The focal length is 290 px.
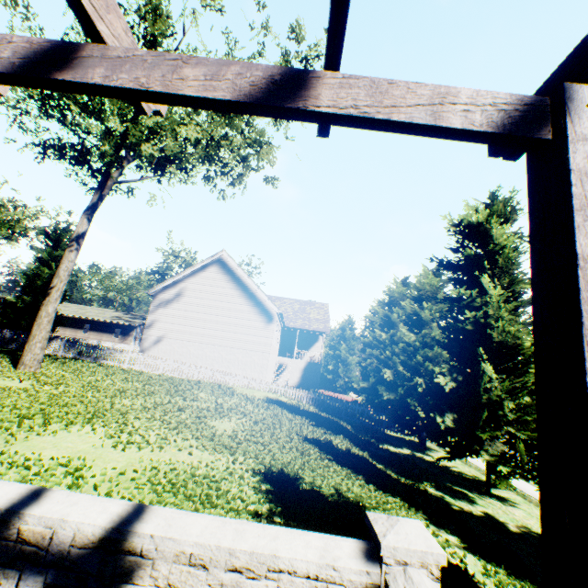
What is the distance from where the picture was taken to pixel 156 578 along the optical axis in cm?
205

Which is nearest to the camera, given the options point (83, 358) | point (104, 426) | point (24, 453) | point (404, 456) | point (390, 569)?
point (390, 569)

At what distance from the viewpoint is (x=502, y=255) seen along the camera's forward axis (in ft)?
37.3

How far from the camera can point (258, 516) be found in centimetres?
519

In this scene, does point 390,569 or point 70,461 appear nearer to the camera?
point 390,569

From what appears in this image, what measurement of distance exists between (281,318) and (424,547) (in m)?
24.2

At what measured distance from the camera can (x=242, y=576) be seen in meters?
2.05

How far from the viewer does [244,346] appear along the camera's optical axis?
23.1m

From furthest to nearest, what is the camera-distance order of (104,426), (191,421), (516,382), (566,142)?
(516,382), (191,421), (104,426), (566,142)

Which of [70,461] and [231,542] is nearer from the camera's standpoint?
[231,542]

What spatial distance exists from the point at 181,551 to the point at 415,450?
16.7 meters

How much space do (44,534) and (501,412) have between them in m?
12.3

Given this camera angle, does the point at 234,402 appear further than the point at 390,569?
Yes

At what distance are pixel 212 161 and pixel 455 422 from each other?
20256mm

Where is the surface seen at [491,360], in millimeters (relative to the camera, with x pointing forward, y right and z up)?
(11789, 7939, -2671)

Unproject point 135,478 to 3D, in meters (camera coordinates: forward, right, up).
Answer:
(5.26, -2.84, -3.30)

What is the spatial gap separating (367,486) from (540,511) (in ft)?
28.9

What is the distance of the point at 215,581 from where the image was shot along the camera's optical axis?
6.70ft

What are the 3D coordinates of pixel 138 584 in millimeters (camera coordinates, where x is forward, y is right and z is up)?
(2037, -1079, -2015)

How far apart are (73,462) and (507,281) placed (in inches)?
567

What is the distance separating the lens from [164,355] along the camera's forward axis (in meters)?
23.0

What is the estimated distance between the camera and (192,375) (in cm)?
2105

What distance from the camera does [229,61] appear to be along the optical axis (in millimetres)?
996
